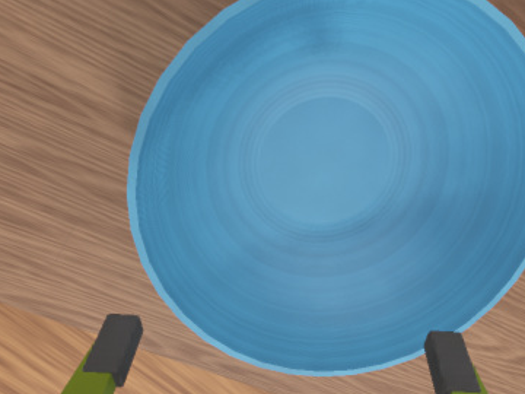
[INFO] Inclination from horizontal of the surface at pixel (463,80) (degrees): 57°
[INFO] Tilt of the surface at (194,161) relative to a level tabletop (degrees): 48°
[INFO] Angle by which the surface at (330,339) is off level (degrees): 68°
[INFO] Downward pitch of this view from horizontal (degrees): 67°
